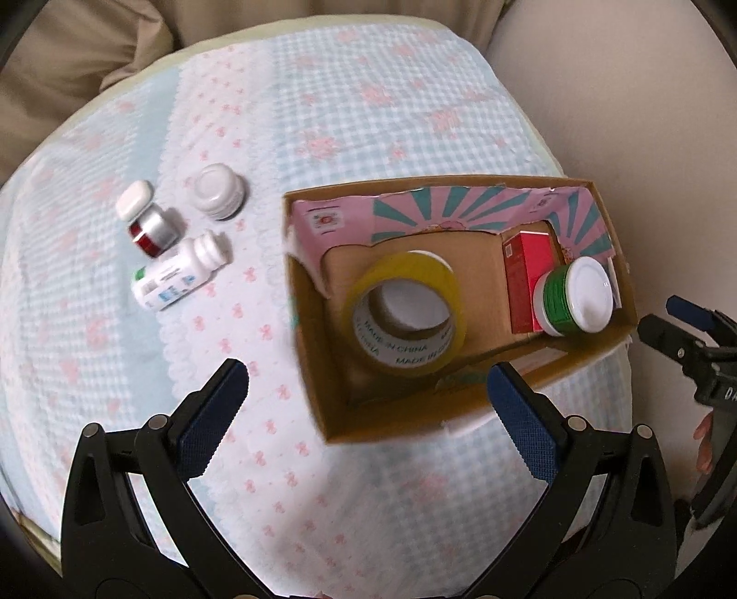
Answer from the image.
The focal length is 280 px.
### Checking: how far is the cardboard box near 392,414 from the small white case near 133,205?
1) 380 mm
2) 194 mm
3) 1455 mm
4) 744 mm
1

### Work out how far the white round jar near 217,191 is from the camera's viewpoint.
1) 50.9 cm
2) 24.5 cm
2

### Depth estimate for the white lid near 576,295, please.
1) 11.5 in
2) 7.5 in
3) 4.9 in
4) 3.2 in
2

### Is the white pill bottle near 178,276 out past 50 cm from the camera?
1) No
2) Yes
1

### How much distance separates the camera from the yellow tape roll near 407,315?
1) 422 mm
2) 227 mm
2

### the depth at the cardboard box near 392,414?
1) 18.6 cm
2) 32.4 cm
1

